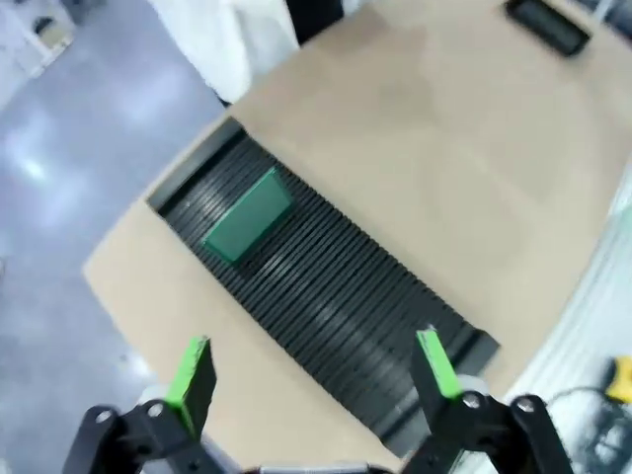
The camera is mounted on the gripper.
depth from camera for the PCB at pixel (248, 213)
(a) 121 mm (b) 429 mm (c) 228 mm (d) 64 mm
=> (b) 429 mm
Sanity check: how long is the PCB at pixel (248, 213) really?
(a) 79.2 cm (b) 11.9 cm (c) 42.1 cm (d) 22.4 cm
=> (b) 11.9 cm
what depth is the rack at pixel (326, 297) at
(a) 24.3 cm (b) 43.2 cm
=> (b) 43.2 cm
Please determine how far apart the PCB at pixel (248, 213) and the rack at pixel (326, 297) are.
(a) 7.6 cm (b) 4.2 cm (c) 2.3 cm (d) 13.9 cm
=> (d) 13.9 cm
